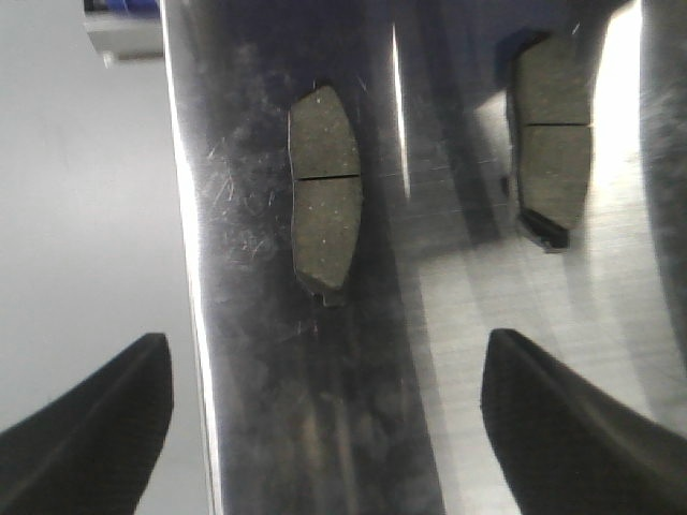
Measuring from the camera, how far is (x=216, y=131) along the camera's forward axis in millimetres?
273

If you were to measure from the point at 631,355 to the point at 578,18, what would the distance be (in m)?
0.18

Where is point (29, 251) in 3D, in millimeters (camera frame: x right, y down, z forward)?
(-612, 35, 1087)

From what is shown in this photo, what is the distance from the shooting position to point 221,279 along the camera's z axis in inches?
10.14

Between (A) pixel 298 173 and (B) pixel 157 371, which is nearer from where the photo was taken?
(B) pixel 157 371

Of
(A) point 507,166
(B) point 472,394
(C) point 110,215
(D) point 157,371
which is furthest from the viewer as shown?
(C) point 110,215

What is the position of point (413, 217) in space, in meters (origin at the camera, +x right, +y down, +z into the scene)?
(0.042, -0.008, 0.263)

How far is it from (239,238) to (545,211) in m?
0.15

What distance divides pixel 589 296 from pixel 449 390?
8.3 cm

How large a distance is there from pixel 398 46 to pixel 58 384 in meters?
1.02

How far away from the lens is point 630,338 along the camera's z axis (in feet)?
0.83

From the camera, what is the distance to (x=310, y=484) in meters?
0.24

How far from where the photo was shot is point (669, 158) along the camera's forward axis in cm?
27.2

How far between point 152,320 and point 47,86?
57.2 cm

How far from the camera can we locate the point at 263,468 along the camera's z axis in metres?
0.24

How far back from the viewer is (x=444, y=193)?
26.6 centimetres

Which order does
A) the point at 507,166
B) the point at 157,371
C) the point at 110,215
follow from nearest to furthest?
the point at 157,371 < the point at 507,166 < the point at 110,215

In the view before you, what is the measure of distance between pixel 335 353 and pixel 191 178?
11.3 cm

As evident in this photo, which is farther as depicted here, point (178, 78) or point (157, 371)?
point (178, 78)

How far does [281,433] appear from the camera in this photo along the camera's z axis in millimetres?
243

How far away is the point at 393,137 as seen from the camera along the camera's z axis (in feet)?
0.89

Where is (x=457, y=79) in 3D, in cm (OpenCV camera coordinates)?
(6.7, -8.1, 27.7)
